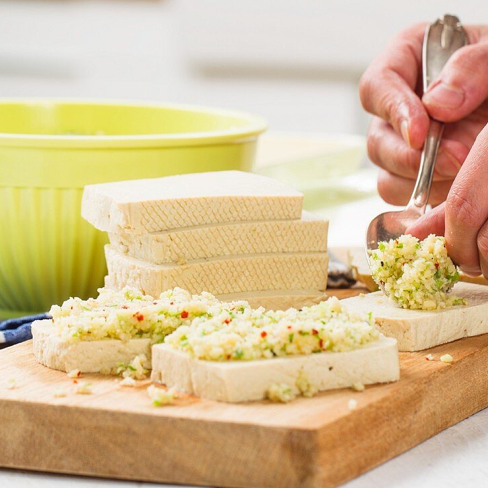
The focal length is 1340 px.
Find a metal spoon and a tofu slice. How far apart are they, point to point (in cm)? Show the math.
Metal spoon: at (432, 67), depth ≈ 78.9 cm
Tofu slice: at (273, 372), depth ≈ 54.3 cm
Offset in the image plane ≈ 18.0 cm
Depth offset = 78.9 - 54.3 = 24.6 cm
Distance = √(offset in the image plane² + depth offset²) = √(18.0² + 24.6²) = 30.5 cm
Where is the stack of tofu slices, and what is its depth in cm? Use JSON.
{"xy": [212, 237], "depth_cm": 65.3}
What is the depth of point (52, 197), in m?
0.694
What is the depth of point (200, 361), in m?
0.545
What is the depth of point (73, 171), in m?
0.693
